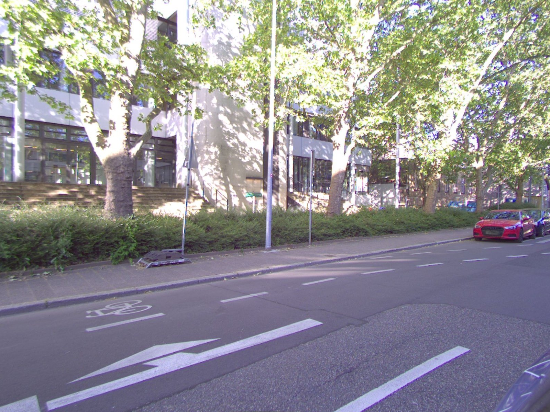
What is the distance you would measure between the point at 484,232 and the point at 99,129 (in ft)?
51.8

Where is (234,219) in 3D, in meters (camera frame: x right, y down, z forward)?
(-1.34, 0.44, 11.08)

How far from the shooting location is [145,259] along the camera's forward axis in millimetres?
7919

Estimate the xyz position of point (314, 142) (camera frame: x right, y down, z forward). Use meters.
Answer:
(3.61, -5.61, 31.43)

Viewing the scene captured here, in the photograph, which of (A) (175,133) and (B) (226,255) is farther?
(A) (175,133)

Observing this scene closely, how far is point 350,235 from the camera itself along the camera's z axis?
1383cm

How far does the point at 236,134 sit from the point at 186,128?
2876 mm

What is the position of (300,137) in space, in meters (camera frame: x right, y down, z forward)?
(2.20, -5.86, 30.13)

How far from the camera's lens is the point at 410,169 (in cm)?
4340

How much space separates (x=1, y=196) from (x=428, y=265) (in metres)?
14.3

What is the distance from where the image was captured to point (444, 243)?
14437 millimetres

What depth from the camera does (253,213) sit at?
41.7 ft

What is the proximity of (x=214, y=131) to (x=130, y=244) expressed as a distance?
12047 mm

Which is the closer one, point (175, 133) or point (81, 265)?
point (81, 265)

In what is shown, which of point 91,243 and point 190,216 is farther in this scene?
point 190,216

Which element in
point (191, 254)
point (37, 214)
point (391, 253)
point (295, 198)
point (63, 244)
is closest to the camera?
point (63, 244)

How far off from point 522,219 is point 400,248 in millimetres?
7014

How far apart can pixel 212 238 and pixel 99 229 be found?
308 centimetres

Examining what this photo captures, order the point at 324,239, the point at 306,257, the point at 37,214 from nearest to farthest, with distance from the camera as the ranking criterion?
the point at 37,214
the point at 306,257
the point at 324,239

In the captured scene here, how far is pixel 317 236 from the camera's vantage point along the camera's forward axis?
12.5m

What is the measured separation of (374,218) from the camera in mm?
16064

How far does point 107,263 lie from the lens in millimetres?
7510

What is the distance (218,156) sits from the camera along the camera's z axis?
62.3ft
